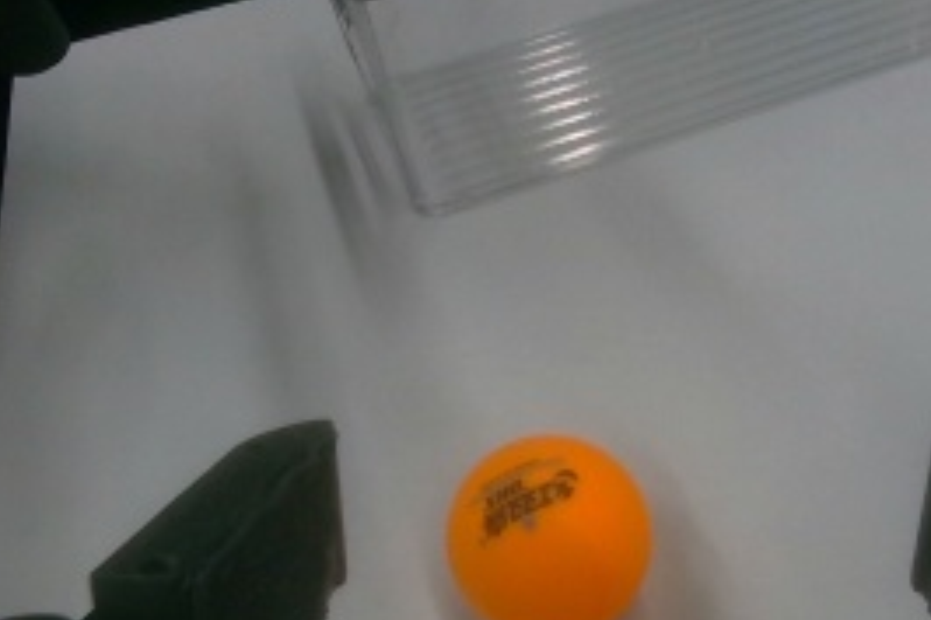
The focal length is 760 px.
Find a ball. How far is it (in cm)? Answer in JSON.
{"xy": [551, 537], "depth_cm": 13.0}
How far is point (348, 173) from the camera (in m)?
0.27
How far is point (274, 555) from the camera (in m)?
0.06
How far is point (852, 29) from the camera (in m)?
0.29
